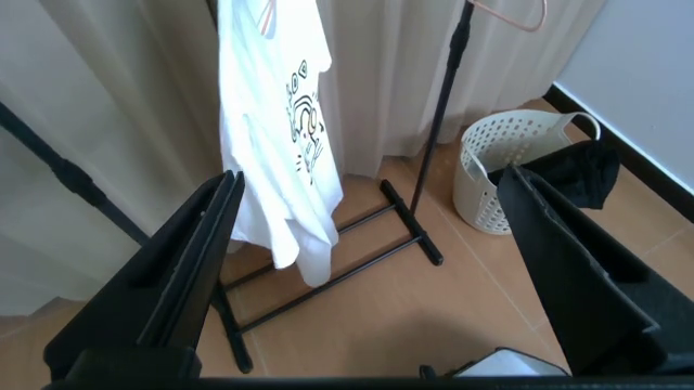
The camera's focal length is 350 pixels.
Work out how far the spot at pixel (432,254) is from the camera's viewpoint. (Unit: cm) Approximately 131.5 centimetres
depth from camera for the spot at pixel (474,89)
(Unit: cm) Approximately 139.5 centimetres
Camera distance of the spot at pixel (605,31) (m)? Approximately 1.427 metres
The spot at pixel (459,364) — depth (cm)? Approximately 112.3 centimetres
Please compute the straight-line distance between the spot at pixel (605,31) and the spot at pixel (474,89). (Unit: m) Approximately 0.605 metres
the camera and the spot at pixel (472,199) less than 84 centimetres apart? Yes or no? No
